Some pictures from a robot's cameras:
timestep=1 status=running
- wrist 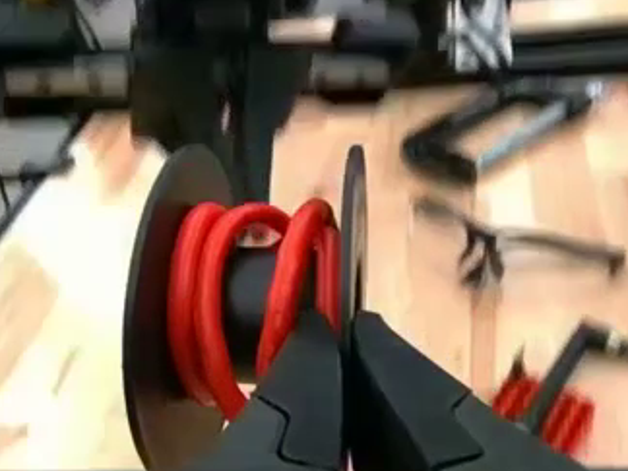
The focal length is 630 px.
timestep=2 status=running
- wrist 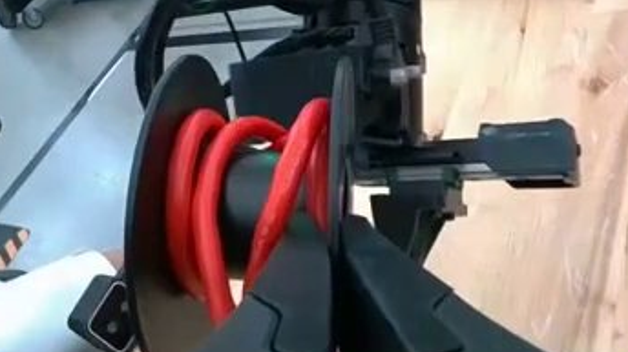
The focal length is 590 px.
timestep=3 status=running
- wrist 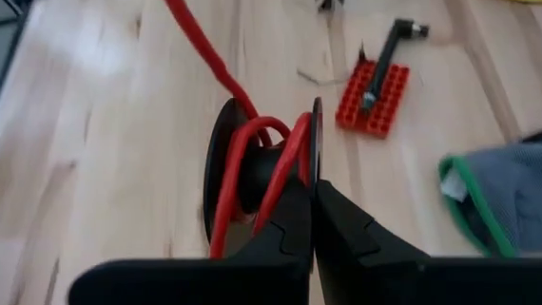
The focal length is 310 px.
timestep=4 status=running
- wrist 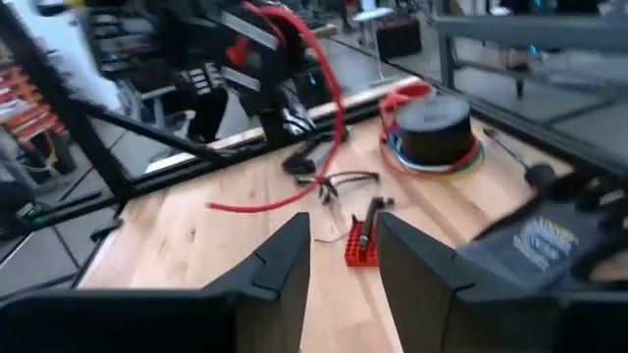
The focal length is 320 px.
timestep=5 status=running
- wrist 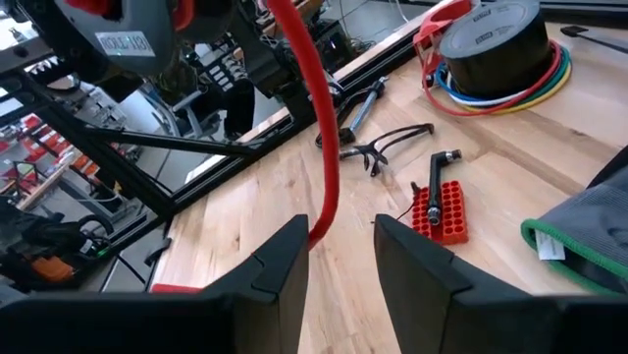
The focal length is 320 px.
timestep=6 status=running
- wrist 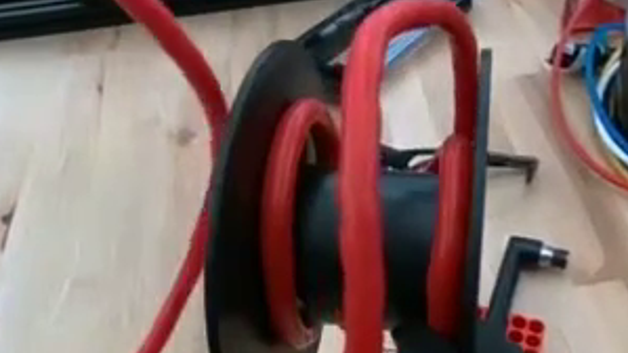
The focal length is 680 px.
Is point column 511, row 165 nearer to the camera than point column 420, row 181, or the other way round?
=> Point column 420, row 181.
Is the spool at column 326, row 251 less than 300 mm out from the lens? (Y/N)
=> Y.
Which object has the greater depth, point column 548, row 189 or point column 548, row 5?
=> Point column 548, row 5.
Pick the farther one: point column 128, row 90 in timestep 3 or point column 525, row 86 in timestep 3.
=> Point column 128, row 90 in timestep 3.
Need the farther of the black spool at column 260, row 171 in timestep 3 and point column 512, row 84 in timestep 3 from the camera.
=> Point column 512, row 84 in timestep 3.
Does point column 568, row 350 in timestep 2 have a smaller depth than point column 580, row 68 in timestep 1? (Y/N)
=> Y.
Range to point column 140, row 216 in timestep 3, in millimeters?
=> 279 mm.
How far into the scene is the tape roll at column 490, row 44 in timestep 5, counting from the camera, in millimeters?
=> 340 mm.
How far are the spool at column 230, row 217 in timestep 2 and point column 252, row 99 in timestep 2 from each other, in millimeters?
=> 117 mm.
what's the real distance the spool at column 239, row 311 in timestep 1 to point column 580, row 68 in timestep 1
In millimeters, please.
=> 545 mm.
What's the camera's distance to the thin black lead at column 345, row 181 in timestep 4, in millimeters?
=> 516 mm.
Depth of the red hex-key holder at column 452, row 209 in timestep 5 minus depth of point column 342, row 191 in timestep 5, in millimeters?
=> -136 mm.
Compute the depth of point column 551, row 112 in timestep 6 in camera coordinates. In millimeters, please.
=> 436 mm.
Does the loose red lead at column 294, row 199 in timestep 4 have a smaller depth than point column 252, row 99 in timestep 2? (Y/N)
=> N.
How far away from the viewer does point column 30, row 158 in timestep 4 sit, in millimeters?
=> 3149 mm.
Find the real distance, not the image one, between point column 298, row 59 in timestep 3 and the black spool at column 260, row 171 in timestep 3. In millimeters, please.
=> 215 mm.
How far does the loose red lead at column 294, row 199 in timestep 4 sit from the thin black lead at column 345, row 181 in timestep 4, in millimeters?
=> 90 mm.
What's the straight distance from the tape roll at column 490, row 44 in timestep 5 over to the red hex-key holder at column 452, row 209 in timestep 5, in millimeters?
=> 191 mm.
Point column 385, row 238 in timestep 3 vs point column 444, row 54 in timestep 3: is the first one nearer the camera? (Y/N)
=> Y.
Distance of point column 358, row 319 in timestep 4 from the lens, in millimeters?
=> 315 mm.
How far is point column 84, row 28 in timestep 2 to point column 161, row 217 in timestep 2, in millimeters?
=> 3206 mm.
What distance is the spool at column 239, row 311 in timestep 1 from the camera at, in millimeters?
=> 118 mm.
